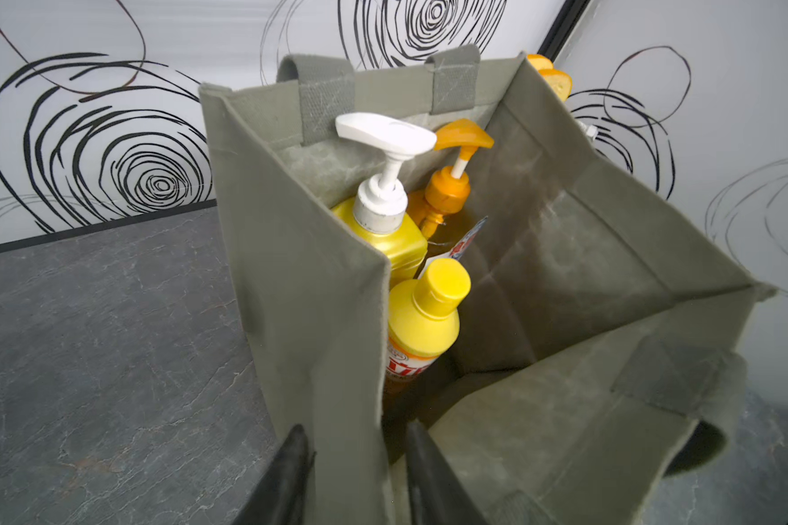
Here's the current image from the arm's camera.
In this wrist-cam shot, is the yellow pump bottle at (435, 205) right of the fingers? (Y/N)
Y
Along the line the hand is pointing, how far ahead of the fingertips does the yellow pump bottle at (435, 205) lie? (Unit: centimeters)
~19.2 centimeters
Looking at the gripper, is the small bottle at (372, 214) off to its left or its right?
right
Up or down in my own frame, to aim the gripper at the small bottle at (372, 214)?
up
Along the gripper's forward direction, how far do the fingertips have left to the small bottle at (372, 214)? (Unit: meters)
~0.127 meters
